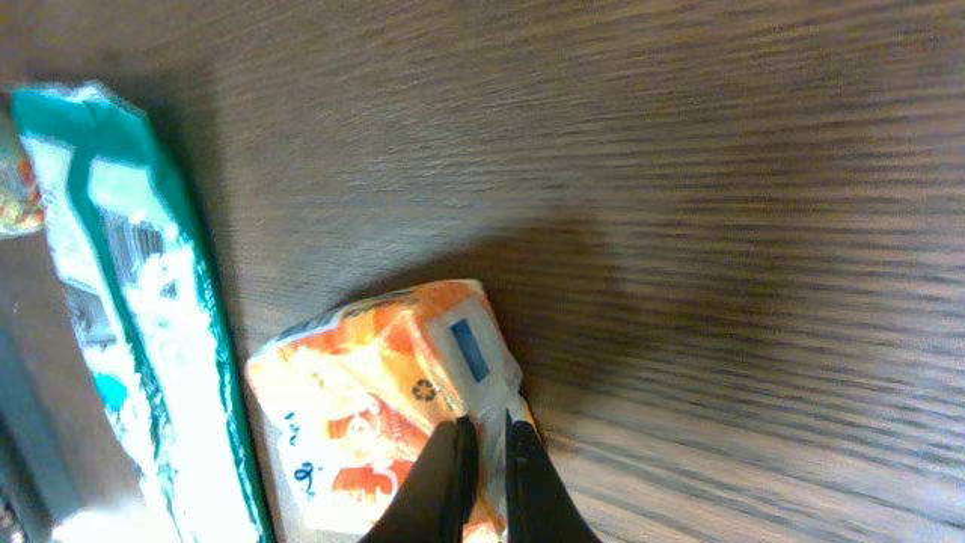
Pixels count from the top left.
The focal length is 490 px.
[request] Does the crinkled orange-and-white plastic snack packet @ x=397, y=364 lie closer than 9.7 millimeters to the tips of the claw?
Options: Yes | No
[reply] No
